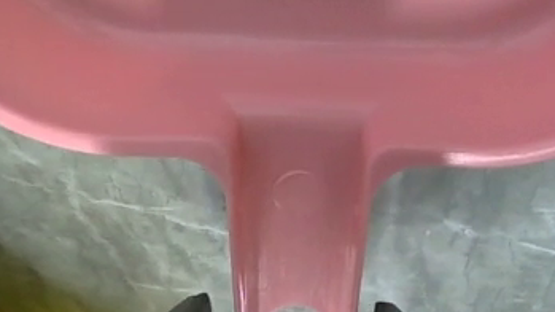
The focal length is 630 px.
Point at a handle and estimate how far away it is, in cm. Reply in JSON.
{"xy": [299, 183], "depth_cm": 11.5}
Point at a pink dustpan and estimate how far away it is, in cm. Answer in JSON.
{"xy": [307, 24], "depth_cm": 12.6}
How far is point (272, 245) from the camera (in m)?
0.12
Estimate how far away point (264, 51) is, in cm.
12.7
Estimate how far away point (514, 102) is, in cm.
11.1
